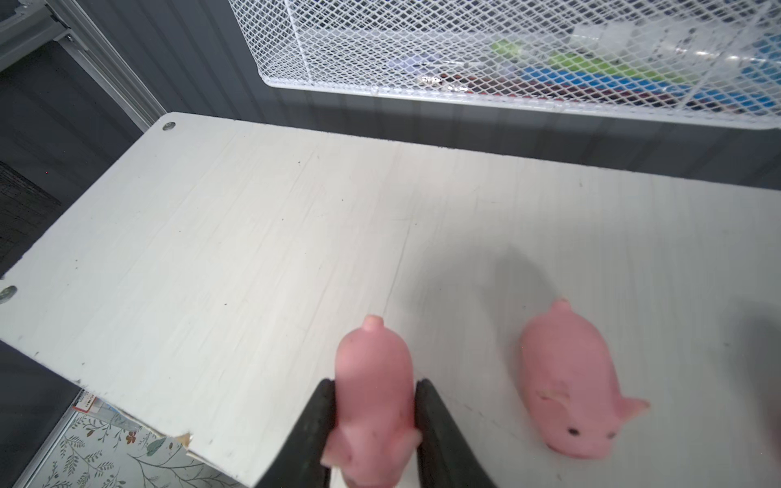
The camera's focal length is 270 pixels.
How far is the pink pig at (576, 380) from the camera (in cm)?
9.6
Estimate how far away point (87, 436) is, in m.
0.457
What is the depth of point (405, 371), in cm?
8.9
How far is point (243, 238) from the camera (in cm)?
17.6
